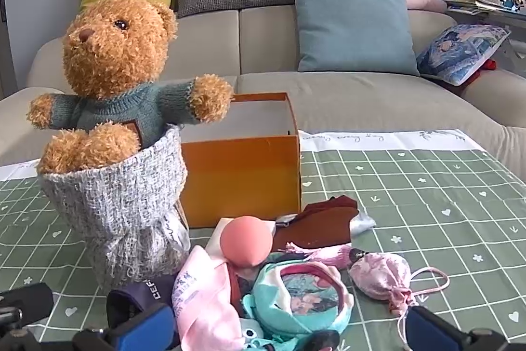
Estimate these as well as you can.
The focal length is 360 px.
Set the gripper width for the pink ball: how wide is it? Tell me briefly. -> Roughly 2.0 inches.
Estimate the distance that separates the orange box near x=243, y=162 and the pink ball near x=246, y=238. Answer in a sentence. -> I get 4.0 inches.
